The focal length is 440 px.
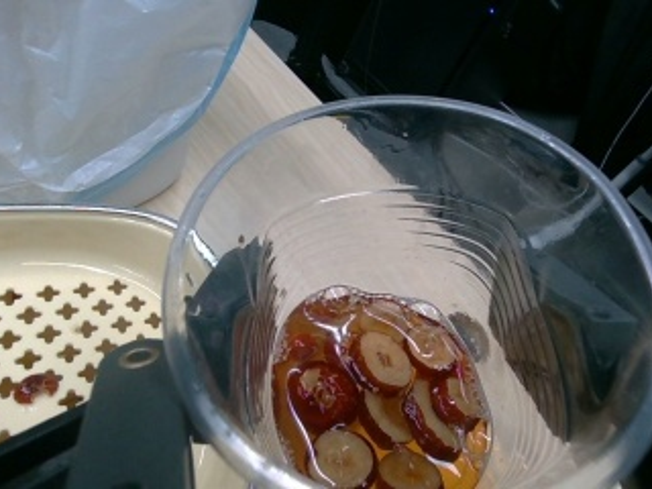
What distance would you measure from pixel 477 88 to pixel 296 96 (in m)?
1.45

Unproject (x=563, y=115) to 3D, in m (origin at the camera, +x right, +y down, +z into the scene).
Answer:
(1.040, -0.566, 1.886)

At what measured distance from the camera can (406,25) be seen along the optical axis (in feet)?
5.13

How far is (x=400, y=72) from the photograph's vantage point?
5.500ft

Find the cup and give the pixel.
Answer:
[422, 296]

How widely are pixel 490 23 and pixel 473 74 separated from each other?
0.22 m

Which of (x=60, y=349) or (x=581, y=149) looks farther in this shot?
(x=581, y=149)

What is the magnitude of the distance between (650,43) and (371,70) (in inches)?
39.73

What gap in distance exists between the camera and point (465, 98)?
175.9 centimetres

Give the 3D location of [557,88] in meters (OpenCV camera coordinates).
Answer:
(0.971, -0.654, 1.808)

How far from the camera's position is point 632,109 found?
164.4 cm

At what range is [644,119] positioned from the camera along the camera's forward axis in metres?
1.60

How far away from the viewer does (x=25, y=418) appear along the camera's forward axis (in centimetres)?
15.1

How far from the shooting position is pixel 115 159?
260mm

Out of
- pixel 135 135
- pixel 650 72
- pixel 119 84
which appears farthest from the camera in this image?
pixel 650 72

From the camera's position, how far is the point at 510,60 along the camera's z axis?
5.506 ft

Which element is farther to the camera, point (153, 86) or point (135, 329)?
point (153, 86)

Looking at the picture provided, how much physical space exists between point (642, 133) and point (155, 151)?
1.91 meters
